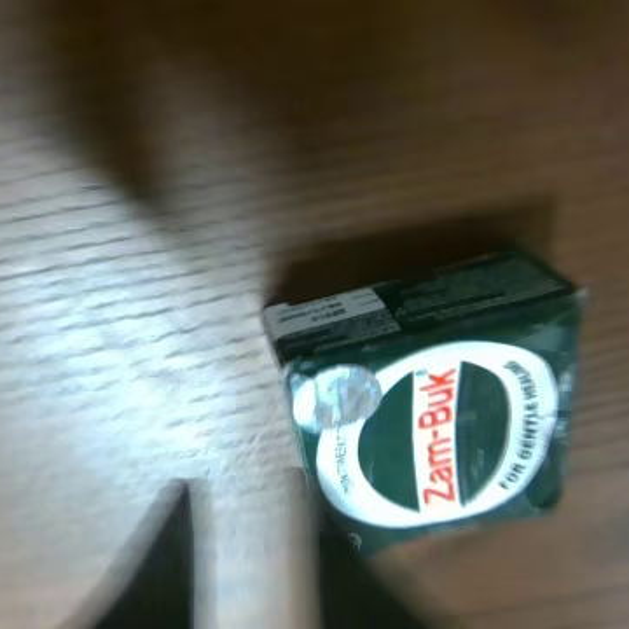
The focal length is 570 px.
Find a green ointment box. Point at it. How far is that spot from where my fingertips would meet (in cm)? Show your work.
Where the fingertips would meet: pixel (229, 520), depth ~ 9.5 cm
Green ointment box: pixel (428, 360), depth ~ 11.1 cm
Forward = object depth - fingertip depth = 11.1 - 9.5 = 1.6 cm
Right of the fingertips ~ 3.9 cm
Down from the fingertips ~ -2.5 cm
Total distance = sqrt(forward**2 + right**2 + down**2) = sqrt(1.6**2 + 3.9**2 + (-2.5)**2) = 4.9 cm
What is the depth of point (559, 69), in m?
0.110
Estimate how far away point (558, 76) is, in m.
0.110
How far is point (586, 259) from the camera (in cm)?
13.3
